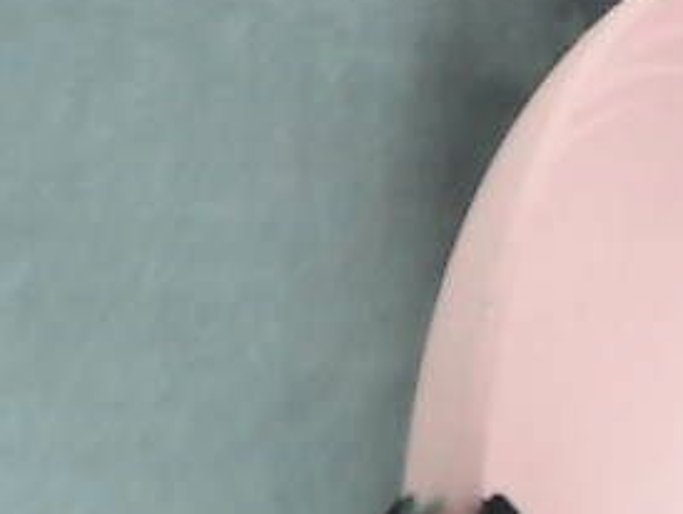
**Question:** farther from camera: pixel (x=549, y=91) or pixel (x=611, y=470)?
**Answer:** Pixel (x=611, y=470)

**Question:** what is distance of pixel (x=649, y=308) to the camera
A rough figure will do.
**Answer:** About 206 mm

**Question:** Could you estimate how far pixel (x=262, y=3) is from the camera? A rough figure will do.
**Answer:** About 423 mm

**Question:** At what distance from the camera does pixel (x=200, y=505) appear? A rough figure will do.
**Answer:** About 384 mm

